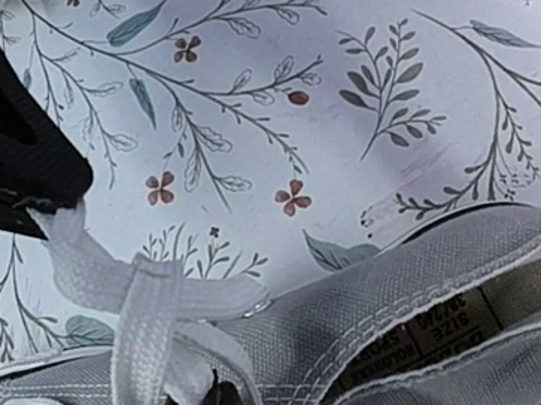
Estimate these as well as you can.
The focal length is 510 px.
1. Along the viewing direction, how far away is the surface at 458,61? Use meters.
Its depth is about 0.173 m.
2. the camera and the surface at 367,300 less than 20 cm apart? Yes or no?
yes
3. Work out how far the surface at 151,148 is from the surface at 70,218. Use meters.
It comes to 0.110 m.
